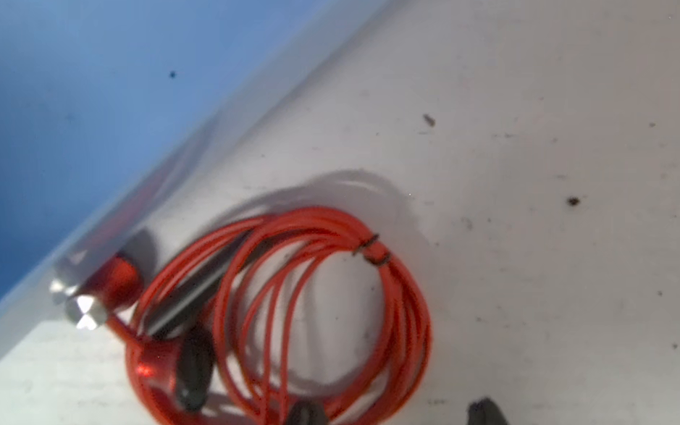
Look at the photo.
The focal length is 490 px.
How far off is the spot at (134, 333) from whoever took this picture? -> 0.116 m, roughly.
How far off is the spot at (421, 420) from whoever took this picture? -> 0.122 m, roughly.
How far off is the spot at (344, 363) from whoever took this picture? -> 0.121 m, roughly.
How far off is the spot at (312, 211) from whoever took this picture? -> 0.110 m, roughly.
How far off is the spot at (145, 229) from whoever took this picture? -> 0.117 m, roughly.
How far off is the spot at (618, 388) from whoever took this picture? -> 0.119 m, roughly.
